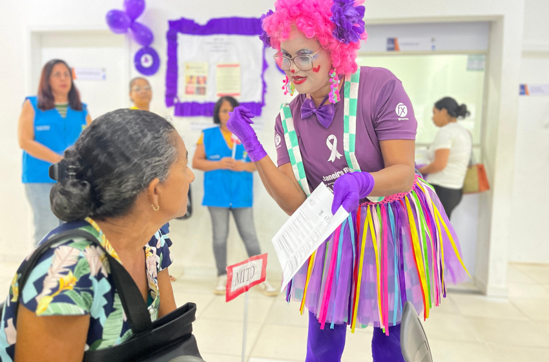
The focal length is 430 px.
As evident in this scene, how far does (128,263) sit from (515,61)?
326 centimetres

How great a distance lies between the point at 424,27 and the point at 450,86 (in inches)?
21.6

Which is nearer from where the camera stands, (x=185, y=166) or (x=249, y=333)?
(x=185, y=166)

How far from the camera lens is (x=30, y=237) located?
13.2ft

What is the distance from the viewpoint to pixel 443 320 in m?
2.96

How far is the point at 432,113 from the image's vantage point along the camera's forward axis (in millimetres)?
3744

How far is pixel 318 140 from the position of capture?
4.58 feet

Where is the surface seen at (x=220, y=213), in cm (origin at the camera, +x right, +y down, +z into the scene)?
(-44, 27, 350)

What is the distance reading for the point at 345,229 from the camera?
138 centimetres

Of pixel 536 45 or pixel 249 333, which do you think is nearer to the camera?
pixel 249 333

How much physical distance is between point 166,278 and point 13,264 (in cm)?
364

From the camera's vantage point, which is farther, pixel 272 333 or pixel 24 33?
pixel 24 33

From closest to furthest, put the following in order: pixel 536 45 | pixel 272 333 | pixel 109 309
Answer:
pixel 109 309 < pixel 272 333 < pixel 536 45

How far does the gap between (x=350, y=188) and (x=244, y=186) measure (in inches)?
94.0

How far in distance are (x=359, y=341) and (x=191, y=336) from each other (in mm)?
1908

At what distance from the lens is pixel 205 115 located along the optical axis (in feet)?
12.1

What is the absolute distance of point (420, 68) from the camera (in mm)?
3674

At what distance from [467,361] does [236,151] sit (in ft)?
7.09

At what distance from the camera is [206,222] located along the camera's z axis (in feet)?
12.5

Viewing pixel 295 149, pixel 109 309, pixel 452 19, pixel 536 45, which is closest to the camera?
pixel 109 309

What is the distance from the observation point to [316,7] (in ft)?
4.23

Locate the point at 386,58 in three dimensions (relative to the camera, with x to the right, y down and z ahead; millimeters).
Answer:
(972, -1061, 3693)

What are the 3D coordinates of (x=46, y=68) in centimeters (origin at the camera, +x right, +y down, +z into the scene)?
(-161, -80, 301)
